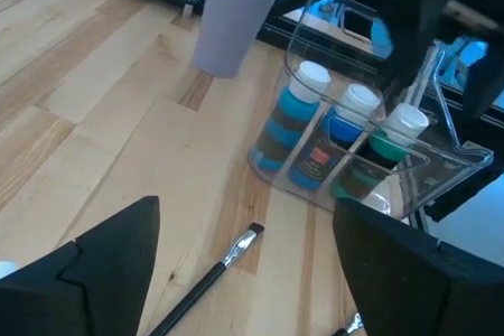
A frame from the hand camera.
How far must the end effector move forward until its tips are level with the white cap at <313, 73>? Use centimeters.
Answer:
about 18.6 cm
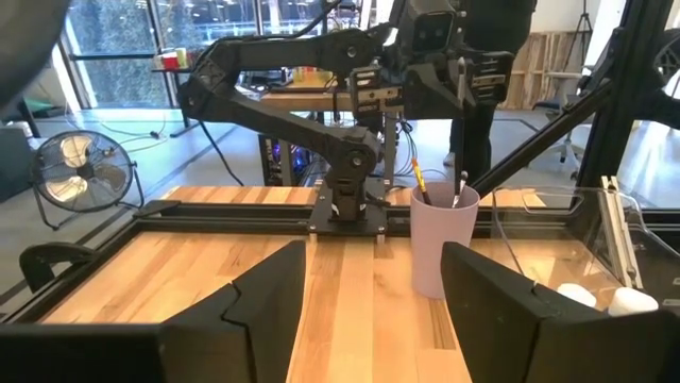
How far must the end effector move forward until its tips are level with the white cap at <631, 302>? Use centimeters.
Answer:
about 12.7 cm
